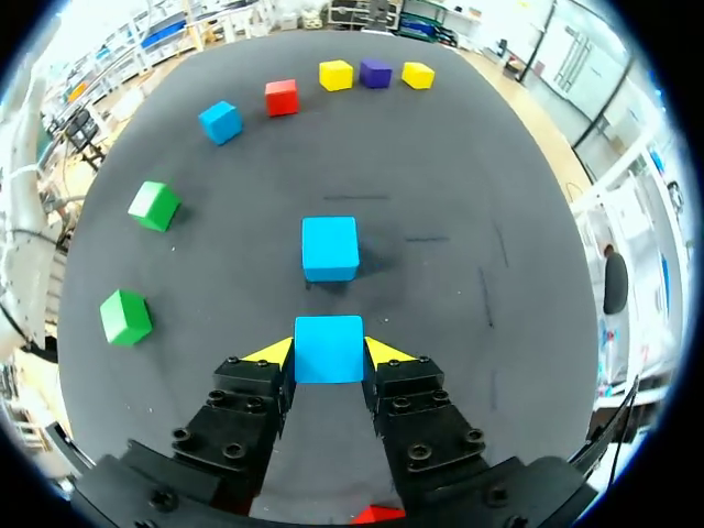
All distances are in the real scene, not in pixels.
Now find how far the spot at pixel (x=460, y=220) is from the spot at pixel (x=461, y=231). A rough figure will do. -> Just about 1 centimeter.
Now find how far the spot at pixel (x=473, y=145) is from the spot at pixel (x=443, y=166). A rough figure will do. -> Just about 7 centimeters.
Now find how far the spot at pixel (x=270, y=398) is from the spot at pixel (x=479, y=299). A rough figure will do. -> Just about 15 centimeters.
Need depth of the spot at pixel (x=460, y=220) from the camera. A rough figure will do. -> Looks like 17 centimeters.
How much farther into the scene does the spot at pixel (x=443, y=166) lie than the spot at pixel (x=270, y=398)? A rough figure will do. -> It's 13 centimeters farther away.
